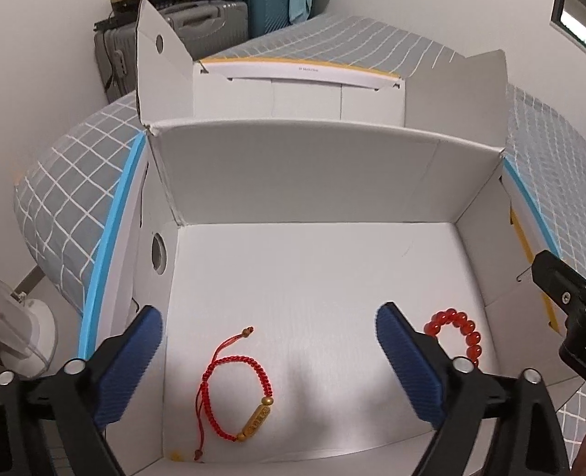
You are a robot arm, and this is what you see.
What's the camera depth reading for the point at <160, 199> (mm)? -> 214 mm
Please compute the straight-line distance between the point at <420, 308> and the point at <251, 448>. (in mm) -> 194 mm
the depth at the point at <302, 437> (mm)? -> 178 mm
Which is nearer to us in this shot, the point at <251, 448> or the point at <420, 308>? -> the point at <251, 448>
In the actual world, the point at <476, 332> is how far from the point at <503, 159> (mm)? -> 176 mm
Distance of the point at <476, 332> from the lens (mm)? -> 230 mm
